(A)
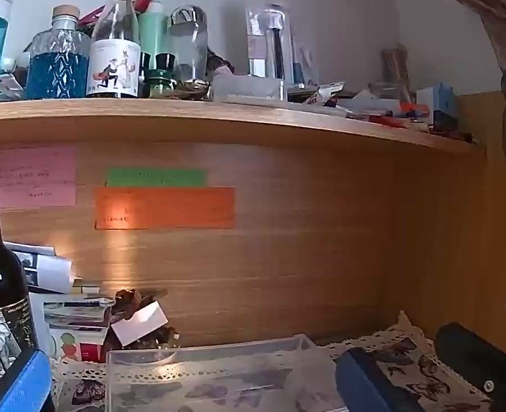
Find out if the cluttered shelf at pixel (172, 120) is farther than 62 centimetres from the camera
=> No
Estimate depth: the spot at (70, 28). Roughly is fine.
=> About 28 centimetres
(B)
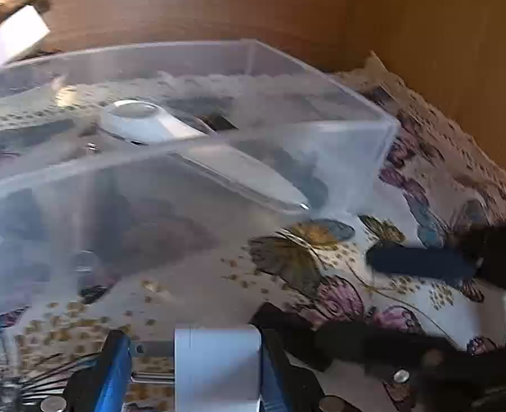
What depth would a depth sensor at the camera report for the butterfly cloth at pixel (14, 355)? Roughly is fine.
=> About 11 centimetres
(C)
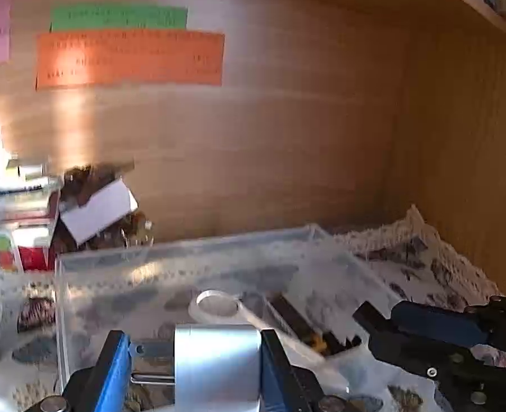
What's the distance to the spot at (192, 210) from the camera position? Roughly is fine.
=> About 44 centimetres
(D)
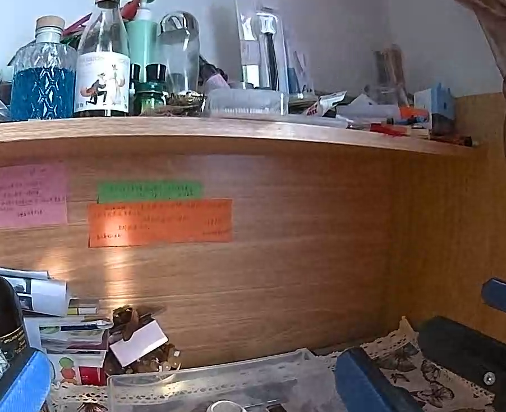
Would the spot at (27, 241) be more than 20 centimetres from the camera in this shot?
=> Yes
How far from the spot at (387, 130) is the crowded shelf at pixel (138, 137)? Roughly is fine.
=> About 25 centimetres
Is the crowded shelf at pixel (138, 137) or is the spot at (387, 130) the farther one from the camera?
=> The spot at (387, 130)
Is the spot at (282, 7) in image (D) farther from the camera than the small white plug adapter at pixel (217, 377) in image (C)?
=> Yes
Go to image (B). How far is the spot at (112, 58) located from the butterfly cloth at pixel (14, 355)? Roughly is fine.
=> About 21 centimetres
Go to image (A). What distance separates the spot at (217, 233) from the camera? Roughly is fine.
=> About 52 centimetres
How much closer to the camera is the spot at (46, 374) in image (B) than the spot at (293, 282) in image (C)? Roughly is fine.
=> 27 centimetres
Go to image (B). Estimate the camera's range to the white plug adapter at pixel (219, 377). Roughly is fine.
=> About 10 centimetres
